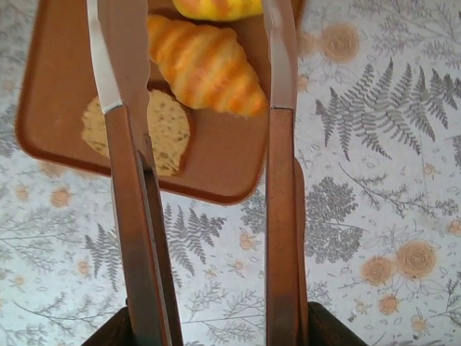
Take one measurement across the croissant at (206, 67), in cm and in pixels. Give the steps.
Real span: about 7.6 cm
Opposite edges: (199, 108), (214, 27)
Span in pixels = sqrt((214 - 199)^2 + (108 - 27)^2) = 82 px
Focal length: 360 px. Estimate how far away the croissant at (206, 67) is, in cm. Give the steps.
Distance = focal length * real span / span in pixels = 360 * 7.6 / 82 = 33.4 cm
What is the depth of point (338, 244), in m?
0.38
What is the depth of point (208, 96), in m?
0.34
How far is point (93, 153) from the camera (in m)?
0.39
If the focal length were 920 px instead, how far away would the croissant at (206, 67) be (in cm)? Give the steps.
Distance = focal length * real span / span in pixels = 920 * 7.6 / 82 = 85.3 cm
